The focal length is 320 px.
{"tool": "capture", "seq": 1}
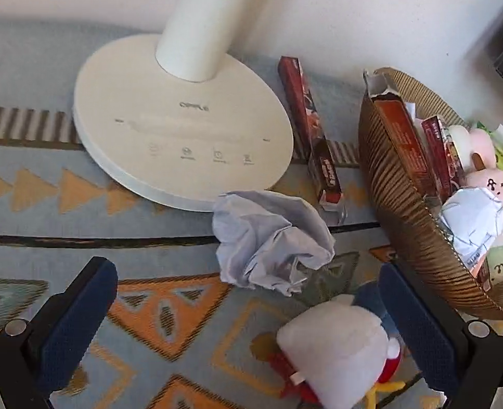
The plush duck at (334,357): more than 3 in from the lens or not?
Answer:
yes
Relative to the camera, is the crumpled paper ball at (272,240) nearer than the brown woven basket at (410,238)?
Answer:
yes
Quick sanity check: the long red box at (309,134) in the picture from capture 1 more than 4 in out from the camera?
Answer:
yes
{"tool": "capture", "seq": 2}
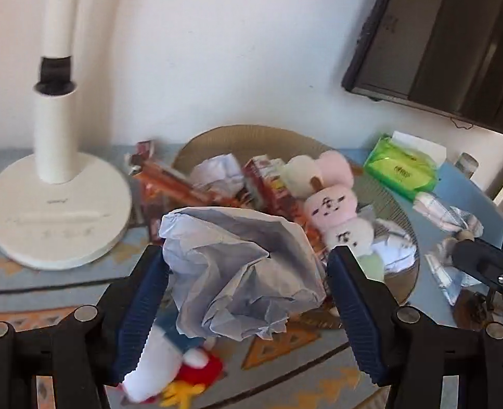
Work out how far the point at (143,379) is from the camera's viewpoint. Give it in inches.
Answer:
~7.0 in
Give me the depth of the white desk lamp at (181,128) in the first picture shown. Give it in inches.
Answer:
~7.2 in
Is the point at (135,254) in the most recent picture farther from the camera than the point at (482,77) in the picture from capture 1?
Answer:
no
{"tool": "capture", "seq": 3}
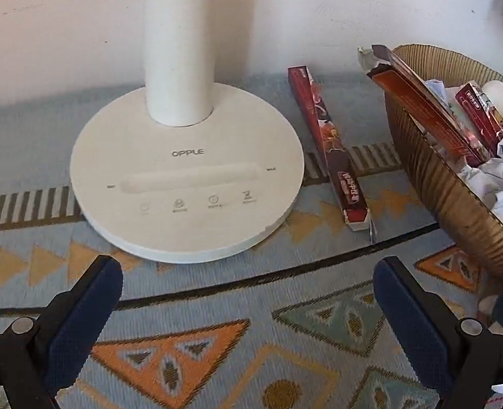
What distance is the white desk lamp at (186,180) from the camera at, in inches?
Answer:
~7.3 in
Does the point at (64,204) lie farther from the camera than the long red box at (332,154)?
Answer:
no
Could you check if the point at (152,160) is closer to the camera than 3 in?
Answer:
no
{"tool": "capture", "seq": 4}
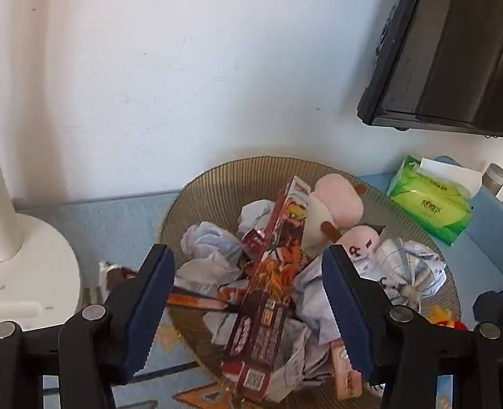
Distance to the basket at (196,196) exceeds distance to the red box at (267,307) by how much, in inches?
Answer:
~3.0 in
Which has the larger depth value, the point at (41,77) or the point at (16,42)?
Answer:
the point at (41,77)
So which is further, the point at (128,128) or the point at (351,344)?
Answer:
the point at (128,128)
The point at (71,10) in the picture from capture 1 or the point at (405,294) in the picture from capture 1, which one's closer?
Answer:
the point at (405,294) in the picture from capture 1
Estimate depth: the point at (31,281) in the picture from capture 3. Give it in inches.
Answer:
~5.8 in
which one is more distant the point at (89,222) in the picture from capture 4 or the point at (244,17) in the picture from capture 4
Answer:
the point at (89,222) in the picture from capture 4
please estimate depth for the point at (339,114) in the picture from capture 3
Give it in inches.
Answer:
~10.5 in
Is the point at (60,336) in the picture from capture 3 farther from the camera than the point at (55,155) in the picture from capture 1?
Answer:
no
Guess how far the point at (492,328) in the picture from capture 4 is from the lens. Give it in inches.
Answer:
~2.4 in
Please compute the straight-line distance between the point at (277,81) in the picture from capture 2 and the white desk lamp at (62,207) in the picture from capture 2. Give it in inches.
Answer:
~12.5 in
